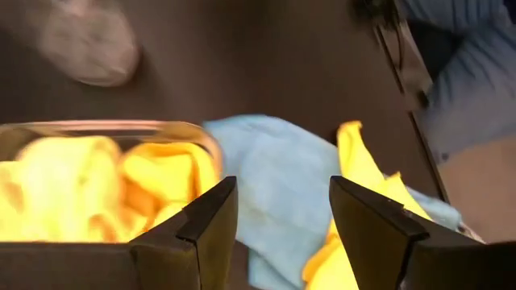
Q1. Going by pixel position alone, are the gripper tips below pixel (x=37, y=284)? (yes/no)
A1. No.

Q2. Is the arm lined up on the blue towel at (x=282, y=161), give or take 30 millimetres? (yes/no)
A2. No.

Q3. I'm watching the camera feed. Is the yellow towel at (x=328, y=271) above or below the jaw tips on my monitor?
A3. Below.

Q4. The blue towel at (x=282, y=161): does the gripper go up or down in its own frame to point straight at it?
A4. Down.

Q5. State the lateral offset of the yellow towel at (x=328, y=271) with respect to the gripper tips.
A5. Right: 5.9 centimetres.

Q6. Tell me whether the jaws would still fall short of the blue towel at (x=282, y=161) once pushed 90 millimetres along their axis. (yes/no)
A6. Yes.

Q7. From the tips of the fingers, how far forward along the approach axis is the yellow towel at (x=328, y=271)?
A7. 11.0 centimetres.

